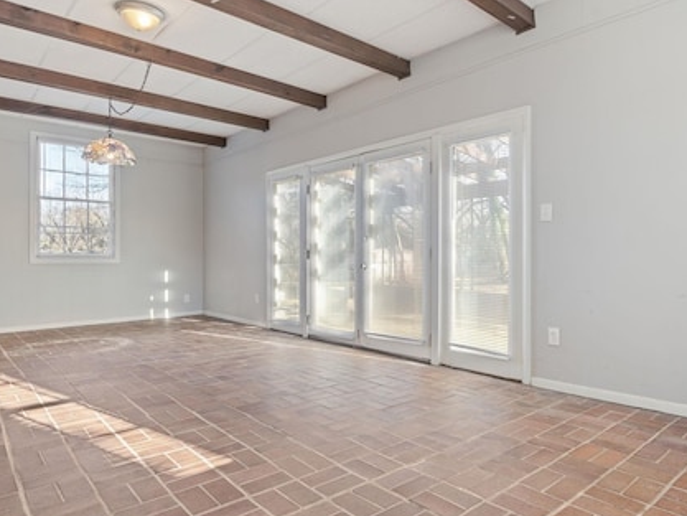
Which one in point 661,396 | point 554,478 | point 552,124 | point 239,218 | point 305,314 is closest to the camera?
point 554,478

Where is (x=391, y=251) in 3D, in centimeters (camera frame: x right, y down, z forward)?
(48, -6, 479)

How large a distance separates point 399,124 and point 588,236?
7.04 ft

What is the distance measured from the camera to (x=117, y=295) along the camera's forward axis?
7181 mm

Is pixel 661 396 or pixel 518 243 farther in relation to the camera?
pixel 518 243

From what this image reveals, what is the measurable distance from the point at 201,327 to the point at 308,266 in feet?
6.10

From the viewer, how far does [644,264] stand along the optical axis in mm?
2959

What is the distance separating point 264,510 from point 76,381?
261 cm

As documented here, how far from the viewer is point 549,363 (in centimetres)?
345

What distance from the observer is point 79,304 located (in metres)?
6.89

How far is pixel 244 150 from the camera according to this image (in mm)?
7044

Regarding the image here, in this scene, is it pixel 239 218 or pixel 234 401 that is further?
pixel 239 218

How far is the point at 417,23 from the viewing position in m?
3.76

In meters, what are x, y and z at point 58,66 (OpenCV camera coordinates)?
(-2.63, -1.78, 4.82)

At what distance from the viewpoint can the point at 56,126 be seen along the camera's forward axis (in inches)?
263

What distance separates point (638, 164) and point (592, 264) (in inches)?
27.5

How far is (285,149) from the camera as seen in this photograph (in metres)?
6.28

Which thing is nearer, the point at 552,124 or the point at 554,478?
the point at 554,478

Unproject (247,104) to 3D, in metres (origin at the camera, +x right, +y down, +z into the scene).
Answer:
(-1.10, -1.80, 5.93)

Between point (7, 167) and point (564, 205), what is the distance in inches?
253

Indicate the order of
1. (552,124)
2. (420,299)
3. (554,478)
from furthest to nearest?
(420,299)
(552,124)
(554,478)

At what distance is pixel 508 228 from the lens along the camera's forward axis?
12.1 feet

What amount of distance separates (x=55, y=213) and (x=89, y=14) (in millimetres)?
3720
